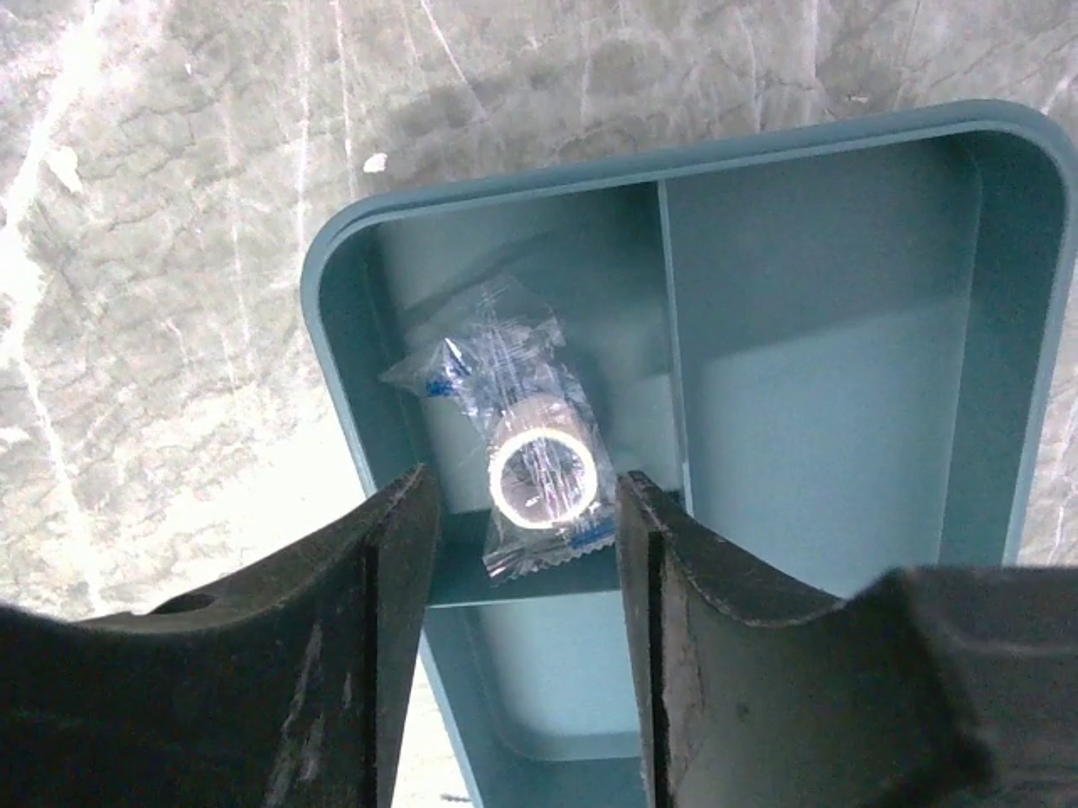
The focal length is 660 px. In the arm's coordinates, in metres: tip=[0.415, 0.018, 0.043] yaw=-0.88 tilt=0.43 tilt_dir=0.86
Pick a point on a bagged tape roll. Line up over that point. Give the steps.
Bagged tape roll: at (544, 475)
Going straight down, the gripper lands at: (542, 447)
Gap right in the image ≈ 0.000 m
Gap up in the image ≈ -0.009 m
Image right, in the arm's axes = (cos(yaw), sin(yaw)) = (cos(-0.88), sin(-0.88)) = (0.637, -0.771)
Image up, in the arm's axes = (-sin(yaw), cos(yaw)) = (0.771, 0.637)
Move = gap right × image right + gap up × image up = 0.000 × (0.637, -0.771) + (-0.009) × (0.771, 0.637) = (-0.007, -0.006) m
Target = tip + move = (0.415, 0.018) + (-0.007, -0.006) = (0.408, 0.012) m
Distance to move = √((-0.007)² + (-0.006)²) = 0.009 m
Already lined up (within 0.02 m)? 0.009 < 0.02, so yes
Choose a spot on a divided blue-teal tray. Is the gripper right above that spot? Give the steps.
Divided blue-teal tray: at (811, 315)
Going straight down, the gripper lands at: (542, 447)
Gap right in the image ≈ 0.065 m
Gap up in the image ≈ 0.028 m
Image right, in the arm's axes = (cos(yaw), sin(yaw)) = (cos(-0.88), sin(-0.88)) = (0.637, -0.771)
Image up, in the arm's axes = (-sin(yaw), cos(yaw)) = (0.771, 0.637)
Move = gap right × image right + gap up × image up = 0.065 × (0.637, -0.771) + 0.028 × (0.771, 0.637) = (0.063, -0.032) m
Target = tip + move = (0.415, 0.018) + (0.063, -0.032) = (0.478, -0.014) m
Distance to move = √(0.063² + (-0.032)²) = 0.071 m
Lined up (within 0.02 m)? 0.071 ≥ 0.02, so no
